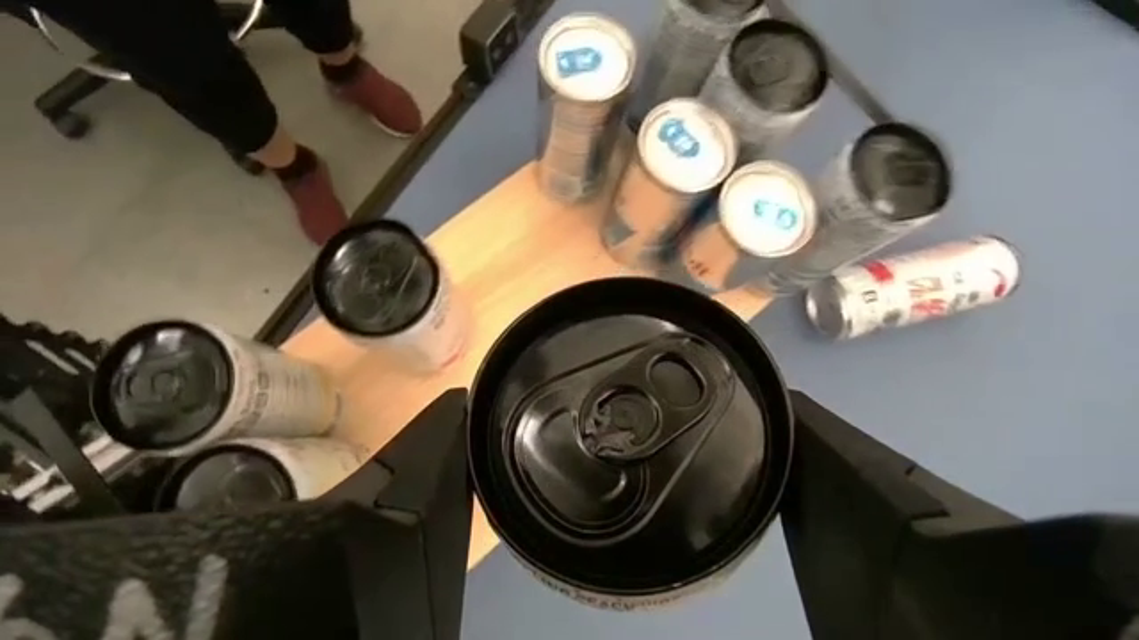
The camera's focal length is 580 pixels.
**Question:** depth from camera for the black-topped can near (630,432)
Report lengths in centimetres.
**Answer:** ~9.1 cm

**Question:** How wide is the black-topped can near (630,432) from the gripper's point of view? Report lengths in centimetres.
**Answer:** ~5.2 cm

